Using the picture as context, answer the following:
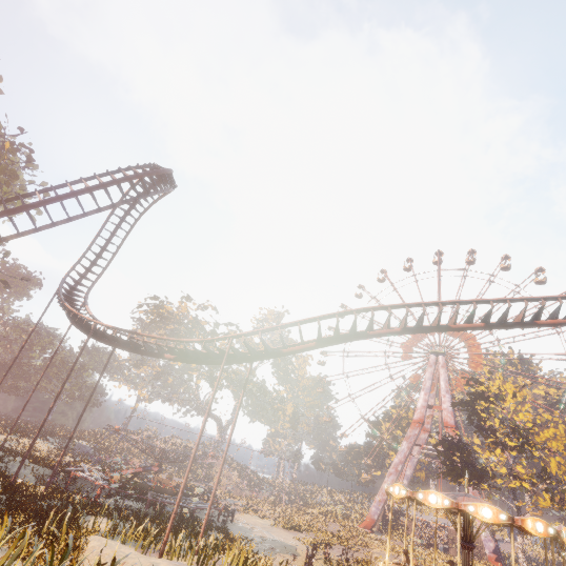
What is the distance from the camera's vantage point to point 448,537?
4136 centimetres

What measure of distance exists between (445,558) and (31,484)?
42.8m

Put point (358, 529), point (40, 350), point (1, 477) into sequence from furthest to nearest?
point (40, 350) → point (358, 529) → point (1, 477)

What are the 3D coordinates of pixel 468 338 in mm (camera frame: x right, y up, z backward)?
(30060, -9168, -54541)

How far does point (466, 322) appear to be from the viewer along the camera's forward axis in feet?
59.2

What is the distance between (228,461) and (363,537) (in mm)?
27643

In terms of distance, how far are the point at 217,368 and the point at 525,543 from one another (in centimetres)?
6950

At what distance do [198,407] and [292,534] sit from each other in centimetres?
4289

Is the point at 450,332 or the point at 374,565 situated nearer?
the point at 374,565

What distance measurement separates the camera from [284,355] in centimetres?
1648

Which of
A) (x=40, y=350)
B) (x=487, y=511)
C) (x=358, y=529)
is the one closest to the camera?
(x=487, y=511)

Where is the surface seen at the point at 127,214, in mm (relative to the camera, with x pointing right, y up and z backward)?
(-14809, 6437, -32319)

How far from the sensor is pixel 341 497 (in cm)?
7446

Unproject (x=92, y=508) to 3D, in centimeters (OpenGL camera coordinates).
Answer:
(-1019, -1210, -1715)

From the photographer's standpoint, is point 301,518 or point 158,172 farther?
point 301,518

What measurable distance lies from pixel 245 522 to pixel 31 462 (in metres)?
16.6

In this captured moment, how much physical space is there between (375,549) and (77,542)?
32516mm

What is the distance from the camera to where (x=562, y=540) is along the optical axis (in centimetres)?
1357

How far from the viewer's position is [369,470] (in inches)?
2659

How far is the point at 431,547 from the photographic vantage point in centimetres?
3983

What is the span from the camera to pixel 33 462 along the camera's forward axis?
22.2 meters

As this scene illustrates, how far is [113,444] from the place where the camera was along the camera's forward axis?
49.3 meters

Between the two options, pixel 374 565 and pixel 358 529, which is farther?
pixel 358 529
